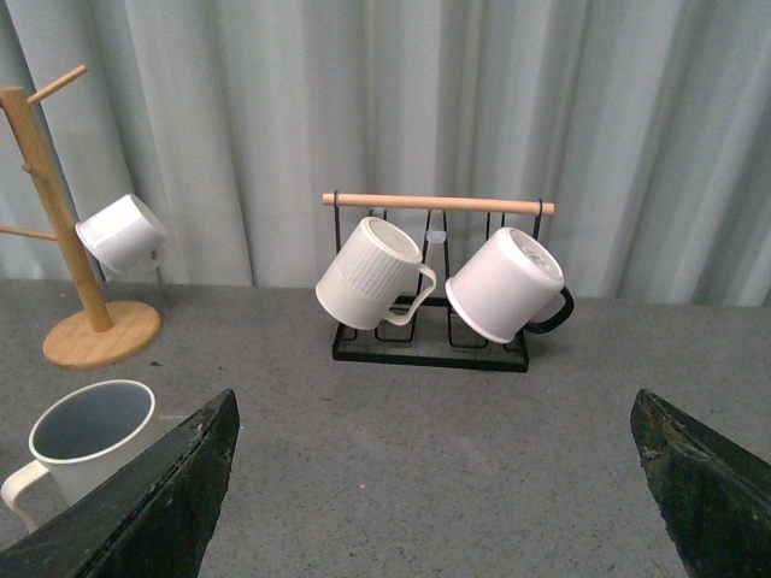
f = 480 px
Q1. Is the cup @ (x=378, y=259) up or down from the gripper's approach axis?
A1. down

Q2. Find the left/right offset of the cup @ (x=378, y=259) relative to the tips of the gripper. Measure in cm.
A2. left by 1.7 cm

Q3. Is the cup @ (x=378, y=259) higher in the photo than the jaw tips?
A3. yes

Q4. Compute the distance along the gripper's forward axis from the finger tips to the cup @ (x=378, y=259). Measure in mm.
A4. 348 mm

